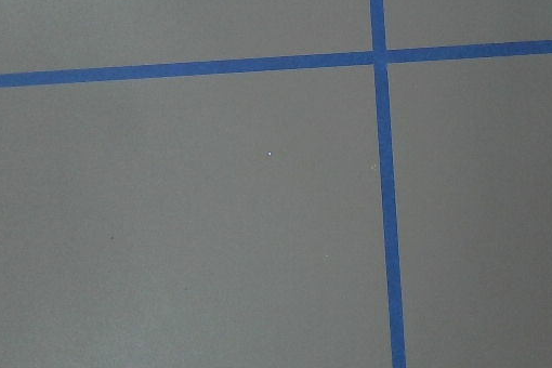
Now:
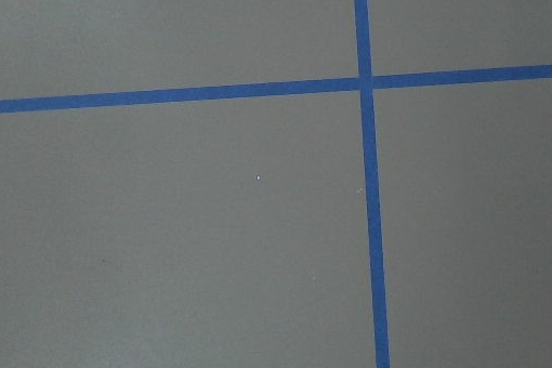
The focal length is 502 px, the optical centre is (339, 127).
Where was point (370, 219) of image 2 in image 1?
[384, 196]
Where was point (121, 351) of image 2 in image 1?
[129, 330]
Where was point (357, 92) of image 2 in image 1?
[371, 66]
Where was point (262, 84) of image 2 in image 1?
[273, 58]
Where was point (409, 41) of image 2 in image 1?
[424, 15]
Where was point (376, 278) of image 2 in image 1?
[389, 256]
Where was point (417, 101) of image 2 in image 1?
[432, 76]
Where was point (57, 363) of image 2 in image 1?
[63, 343]
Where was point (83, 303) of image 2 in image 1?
[90, 282]
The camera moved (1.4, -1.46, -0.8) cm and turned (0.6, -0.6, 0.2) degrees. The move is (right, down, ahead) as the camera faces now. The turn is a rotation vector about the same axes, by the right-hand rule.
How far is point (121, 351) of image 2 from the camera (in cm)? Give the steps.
Match in image 1: (129, 330)
Lens distortion: small
Without the rotation = (129, 330) rotated by (-0.6, 0.6, -0.2) degrees = (135, 336)
Parallax in y = 336 - 351 = -15 px
Pixels from centre = 336 - 127 = 209 px
Depth = (focal length * move down - pixels from centre * move ahead) / parallax = (502 * (-1.46) - 209 * (-0.8)) / (-15) = (-732.92 - (-167.2)) / (-15) = -565.72 / (-15) = 37.7 cm
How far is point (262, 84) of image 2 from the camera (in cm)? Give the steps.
Match in image 1: (273, 58)
Lens distortion: small
Without the rotation = (273, 58) rotated by (-0.6, 0.6, -0.2) degrees = (278, 64)
Parallax in y = 64 - 84 = -20 px
Pixels from centre = 64 - 127 = -63 px
Depth = (focal length * move down - pixels from centre * move ahead) / parallax = (502 * (-1.46) - (-63) * (-0.8)) / (-20) = (-732.92 - 50.4) / (-20) = -783.32 / (-20) = 39.2 cm
